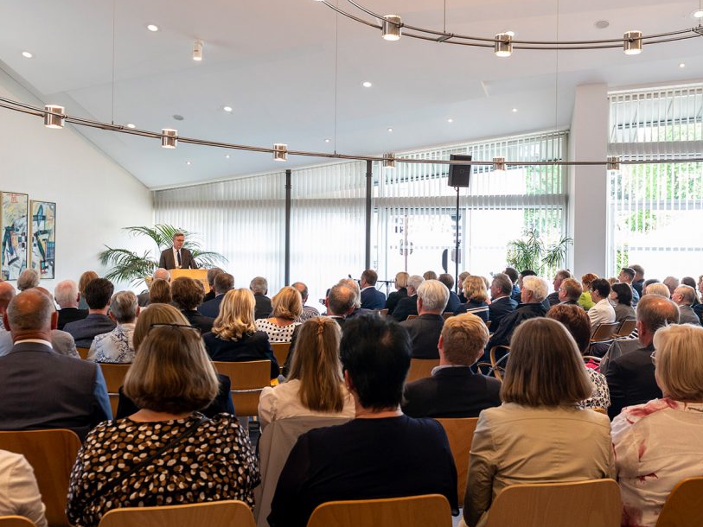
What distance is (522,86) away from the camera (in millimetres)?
12289

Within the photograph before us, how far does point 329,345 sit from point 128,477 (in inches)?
35.3

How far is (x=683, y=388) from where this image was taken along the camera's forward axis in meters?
2.15

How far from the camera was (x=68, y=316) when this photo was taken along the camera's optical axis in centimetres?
560

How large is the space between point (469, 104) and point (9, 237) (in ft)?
27.9

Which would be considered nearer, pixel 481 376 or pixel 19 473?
pixel 19 473

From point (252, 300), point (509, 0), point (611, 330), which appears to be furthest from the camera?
point (509, 0)

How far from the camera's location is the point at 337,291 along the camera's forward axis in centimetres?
562

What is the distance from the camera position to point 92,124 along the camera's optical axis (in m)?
6.09

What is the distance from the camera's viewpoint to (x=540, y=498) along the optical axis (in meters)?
1.93

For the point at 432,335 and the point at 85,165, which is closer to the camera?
the point at 432,335

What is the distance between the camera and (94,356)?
4.32 m

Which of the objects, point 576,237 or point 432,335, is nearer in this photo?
point 432,335

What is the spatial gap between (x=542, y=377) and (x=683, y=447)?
479 millimetres

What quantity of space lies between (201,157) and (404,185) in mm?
4491

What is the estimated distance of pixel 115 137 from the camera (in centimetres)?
1447

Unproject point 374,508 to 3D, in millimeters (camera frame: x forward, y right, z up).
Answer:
(1835, 64, -640)

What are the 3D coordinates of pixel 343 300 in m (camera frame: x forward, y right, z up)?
(5.61, -0.05, -0.29)

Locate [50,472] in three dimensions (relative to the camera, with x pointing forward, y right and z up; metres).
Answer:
(2.72, -1.10, -0.77)

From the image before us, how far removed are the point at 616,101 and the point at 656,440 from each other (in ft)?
42.1

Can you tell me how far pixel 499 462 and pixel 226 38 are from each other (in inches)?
362

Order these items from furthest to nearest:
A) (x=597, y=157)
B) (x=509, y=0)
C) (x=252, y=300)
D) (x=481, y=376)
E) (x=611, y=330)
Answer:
(x=597, y=157) > (x=509, y=0) > (x=611, y=330) > (x=252, y=300) > (x=481, y=376)

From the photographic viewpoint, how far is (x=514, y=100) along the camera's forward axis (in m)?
13.0
